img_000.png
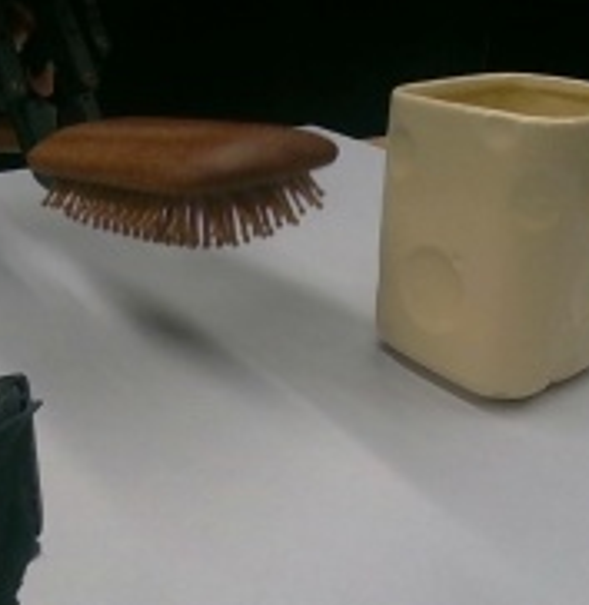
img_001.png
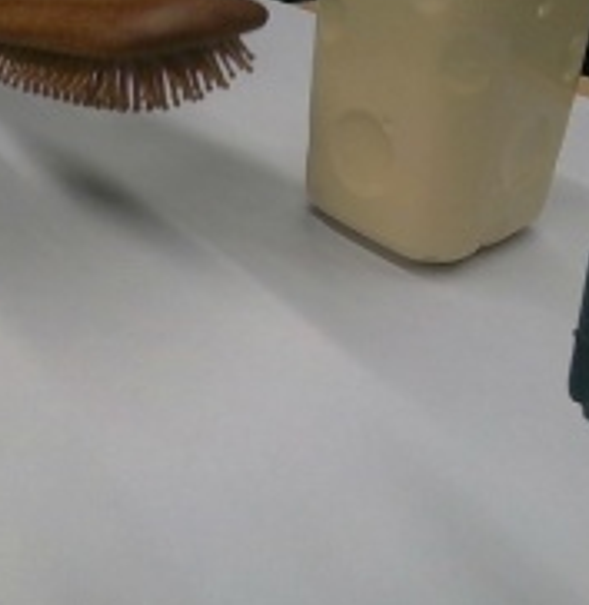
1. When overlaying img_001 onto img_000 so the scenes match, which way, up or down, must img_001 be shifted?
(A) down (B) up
A
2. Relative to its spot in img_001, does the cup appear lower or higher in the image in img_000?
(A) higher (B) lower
B
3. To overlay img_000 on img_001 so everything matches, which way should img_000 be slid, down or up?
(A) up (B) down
A
